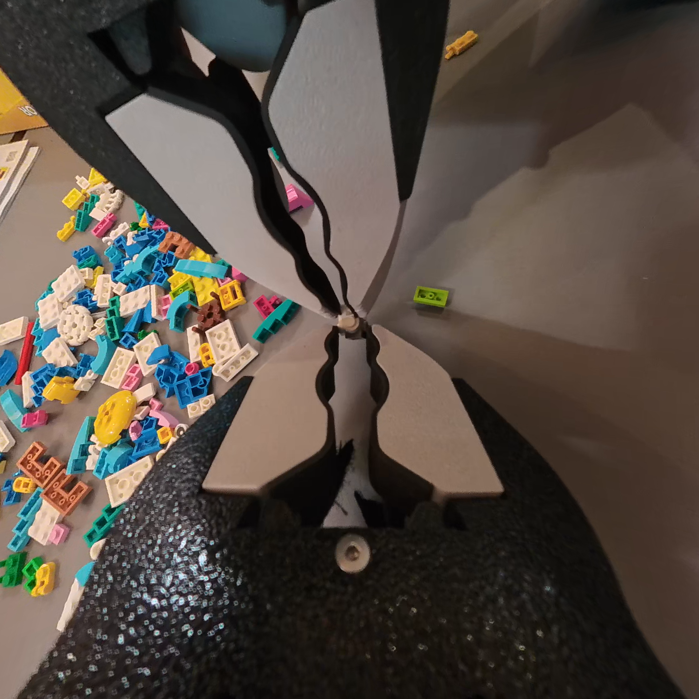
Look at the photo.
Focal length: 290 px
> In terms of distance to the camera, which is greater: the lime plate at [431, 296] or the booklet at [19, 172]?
the booklet
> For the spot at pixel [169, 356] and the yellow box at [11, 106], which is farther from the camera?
the yellow box at [11, 106]
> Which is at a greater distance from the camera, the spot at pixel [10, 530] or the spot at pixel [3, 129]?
the spot at pixel [3, 129]
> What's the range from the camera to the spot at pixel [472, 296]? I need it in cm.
15.0 cm
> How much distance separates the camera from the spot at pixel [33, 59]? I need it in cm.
6.0 cm
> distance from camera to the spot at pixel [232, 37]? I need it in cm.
7.3 cm
